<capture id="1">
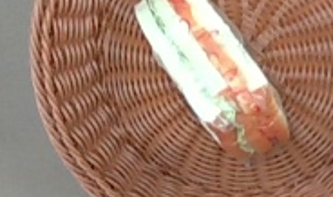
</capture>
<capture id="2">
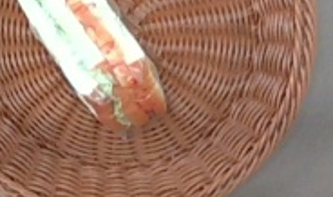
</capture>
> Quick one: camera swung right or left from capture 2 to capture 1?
left
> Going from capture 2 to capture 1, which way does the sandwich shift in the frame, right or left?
right
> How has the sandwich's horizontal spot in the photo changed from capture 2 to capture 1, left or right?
right
